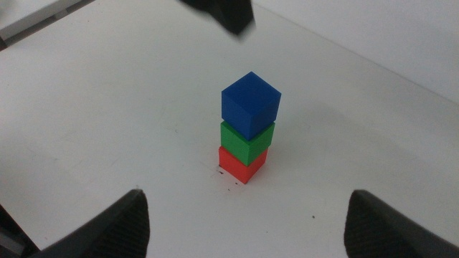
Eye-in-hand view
| the blue cube at [251, 97] range from camera | 0.36 meters |
| fingertips to the green cube at [246, 150] | 0.28 meters |
| sideways move to the blue cube at [251, 97] | right 0.02 meters |
